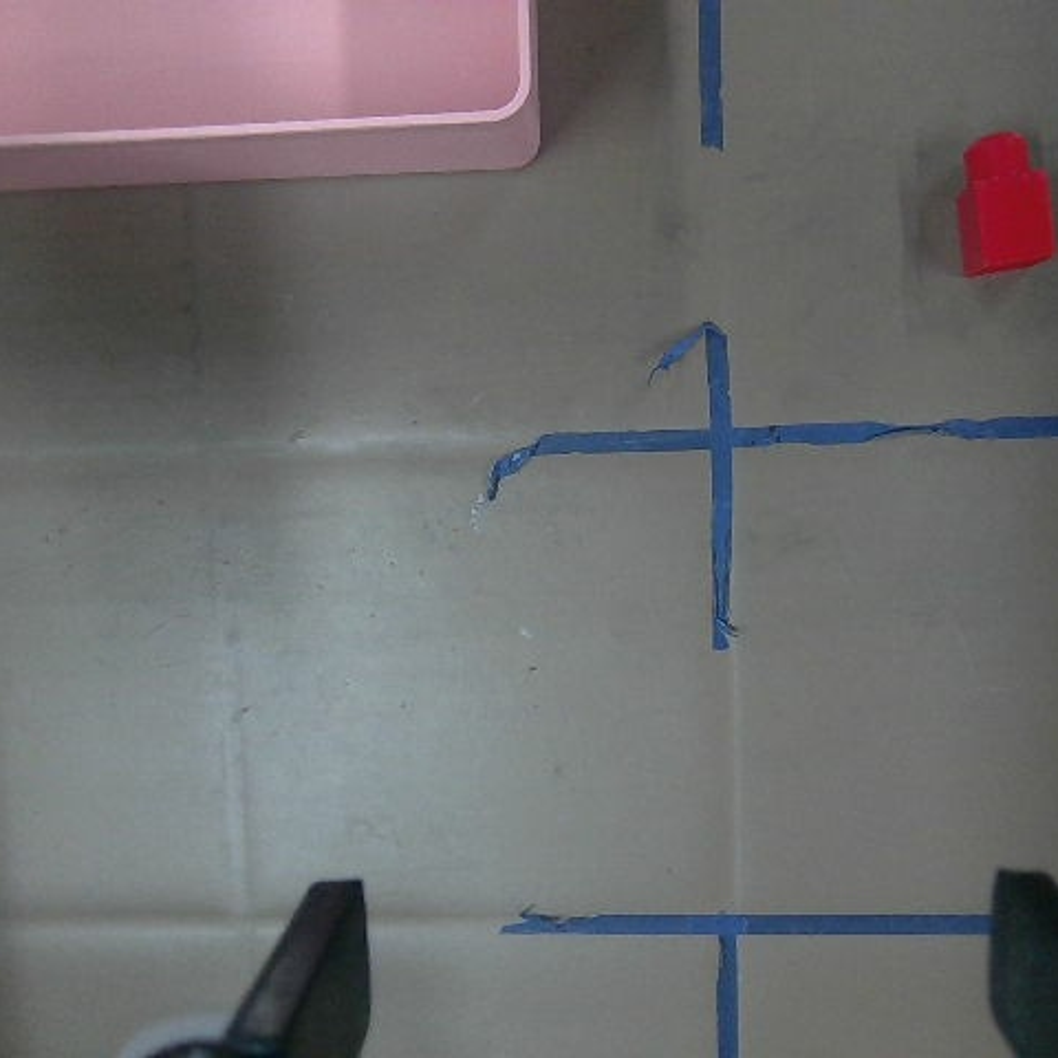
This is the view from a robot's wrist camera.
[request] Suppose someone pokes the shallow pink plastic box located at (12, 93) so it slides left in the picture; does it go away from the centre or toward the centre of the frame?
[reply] Away from the centre
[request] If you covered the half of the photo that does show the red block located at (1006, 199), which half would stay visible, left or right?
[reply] Left
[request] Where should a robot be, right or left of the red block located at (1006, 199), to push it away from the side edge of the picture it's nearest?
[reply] Right
